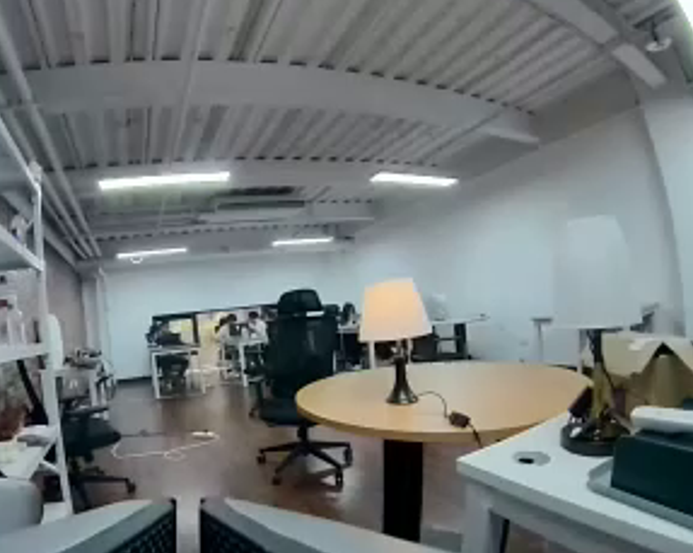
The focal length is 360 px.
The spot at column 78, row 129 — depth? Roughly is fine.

Its depth is about 2.6 meters.

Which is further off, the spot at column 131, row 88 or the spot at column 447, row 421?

The spot at column 131, row 88 is the farther one.

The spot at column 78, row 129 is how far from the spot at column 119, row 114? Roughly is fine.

Straight line: 0.4 meters.

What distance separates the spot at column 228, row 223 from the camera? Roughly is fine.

It's about 5.4 meters away.

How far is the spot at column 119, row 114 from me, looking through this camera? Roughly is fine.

The camera is 2.7 meters from the spot at column 119, row 114.

